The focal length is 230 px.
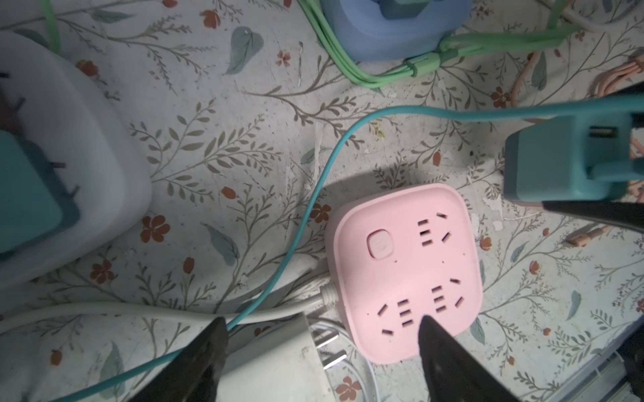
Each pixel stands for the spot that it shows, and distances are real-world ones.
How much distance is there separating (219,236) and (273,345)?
0.070m

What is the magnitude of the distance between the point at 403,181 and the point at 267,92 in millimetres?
115

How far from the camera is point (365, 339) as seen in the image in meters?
0.138

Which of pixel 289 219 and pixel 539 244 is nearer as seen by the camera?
pixel 289 219

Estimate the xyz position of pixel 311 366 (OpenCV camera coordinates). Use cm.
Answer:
(-0.6, 8.9, 13.0)

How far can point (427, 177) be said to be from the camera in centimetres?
17.9

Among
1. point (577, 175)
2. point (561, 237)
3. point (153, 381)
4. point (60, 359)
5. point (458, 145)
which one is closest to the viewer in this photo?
point (153, 381)

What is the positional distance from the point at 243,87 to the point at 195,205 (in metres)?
0.078

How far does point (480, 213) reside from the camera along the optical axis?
19.0cm

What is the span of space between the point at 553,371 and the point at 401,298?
0.197 meters

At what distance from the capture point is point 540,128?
122mm

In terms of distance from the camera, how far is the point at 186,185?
0.143 meters

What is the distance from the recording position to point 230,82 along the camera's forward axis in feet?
0.486

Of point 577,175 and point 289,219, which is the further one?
point 289,219

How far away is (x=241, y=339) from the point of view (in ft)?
0.493

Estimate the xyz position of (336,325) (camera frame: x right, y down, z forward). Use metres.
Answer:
(0.010, 0.082, 0.161)

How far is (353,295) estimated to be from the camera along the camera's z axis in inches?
5.33
